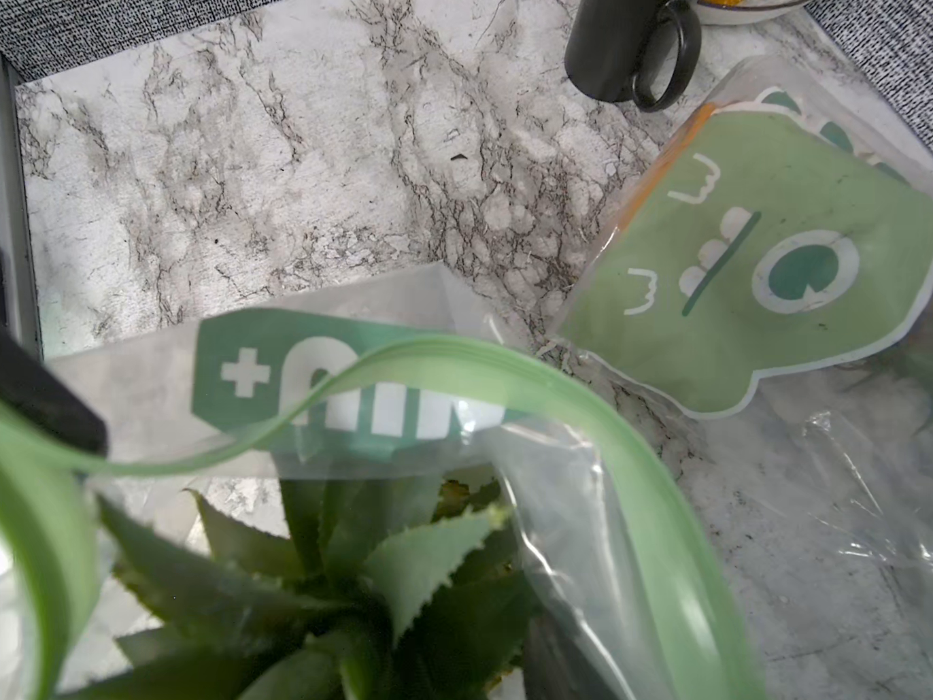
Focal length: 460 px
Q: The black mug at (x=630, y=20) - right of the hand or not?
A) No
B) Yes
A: B
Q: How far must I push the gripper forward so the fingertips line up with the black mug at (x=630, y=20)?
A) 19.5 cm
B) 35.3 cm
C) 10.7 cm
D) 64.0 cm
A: B
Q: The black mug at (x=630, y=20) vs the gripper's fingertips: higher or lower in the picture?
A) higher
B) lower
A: A
